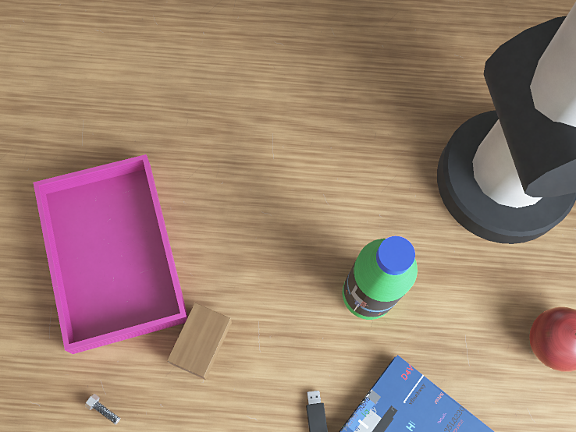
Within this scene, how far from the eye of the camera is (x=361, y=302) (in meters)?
0.643

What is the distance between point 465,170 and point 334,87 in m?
0.177

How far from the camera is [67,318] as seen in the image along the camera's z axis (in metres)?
0.674

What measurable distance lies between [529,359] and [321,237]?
9.51 inches

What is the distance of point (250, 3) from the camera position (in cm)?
81.5

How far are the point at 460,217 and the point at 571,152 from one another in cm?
19.7

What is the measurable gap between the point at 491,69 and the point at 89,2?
47.5 centimetres

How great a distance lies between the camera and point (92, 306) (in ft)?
2.265

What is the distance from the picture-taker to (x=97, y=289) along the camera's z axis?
2.283 ft

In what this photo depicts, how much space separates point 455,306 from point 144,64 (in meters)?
0.434

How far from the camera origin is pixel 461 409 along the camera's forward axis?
2.167 ft

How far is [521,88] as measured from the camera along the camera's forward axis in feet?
1.862

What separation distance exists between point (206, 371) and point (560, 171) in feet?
1.180

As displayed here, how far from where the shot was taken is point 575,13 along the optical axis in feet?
1.545

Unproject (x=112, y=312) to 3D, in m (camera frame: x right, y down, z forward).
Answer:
(-0.175, 0.096, 0.689)

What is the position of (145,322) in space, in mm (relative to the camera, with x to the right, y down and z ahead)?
(-142, 106, 687)

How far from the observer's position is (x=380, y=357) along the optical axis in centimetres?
68.9

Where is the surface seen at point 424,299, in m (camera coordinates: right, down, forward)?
(0.140, 0.085, 0.710)
